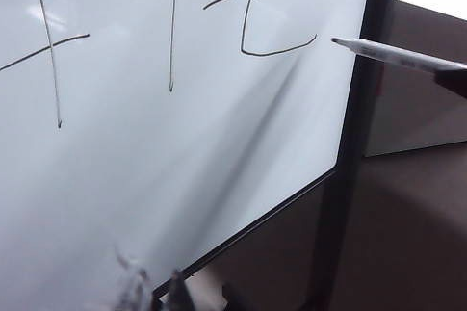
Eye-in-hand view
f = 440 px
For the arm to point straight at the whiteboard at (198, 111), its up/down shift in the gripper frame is 0.111 metres down.
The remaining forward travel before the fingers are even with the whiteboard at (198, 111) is 0.279 metres.
